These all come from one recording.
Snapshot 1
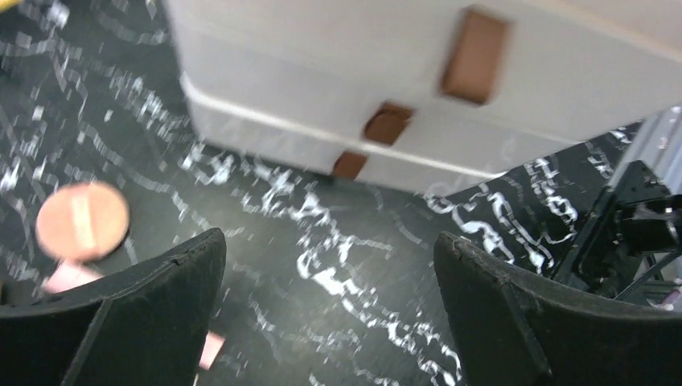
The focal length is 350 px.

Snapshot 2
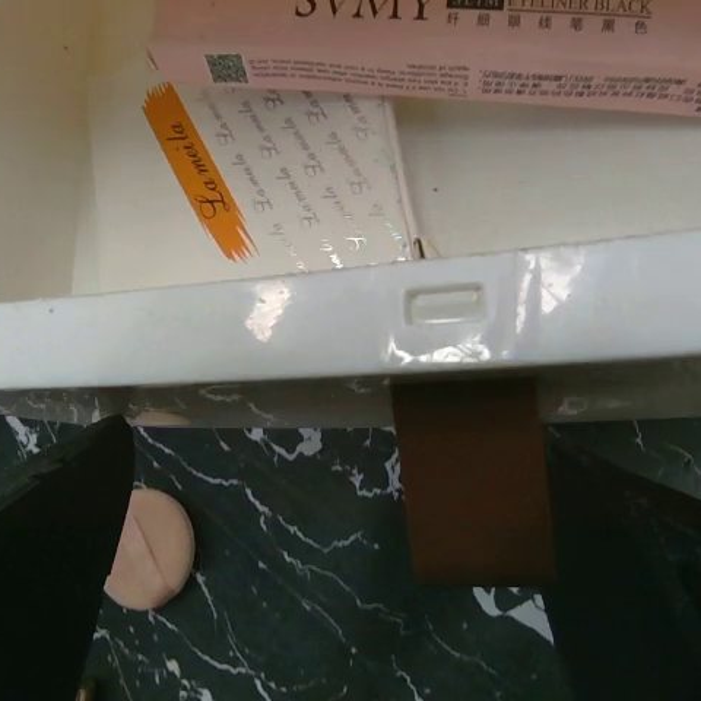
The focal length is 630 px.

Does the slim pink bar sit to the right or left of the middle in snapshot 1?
Left.
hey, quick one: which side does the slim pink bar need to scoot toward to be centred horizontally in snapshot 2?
Left.
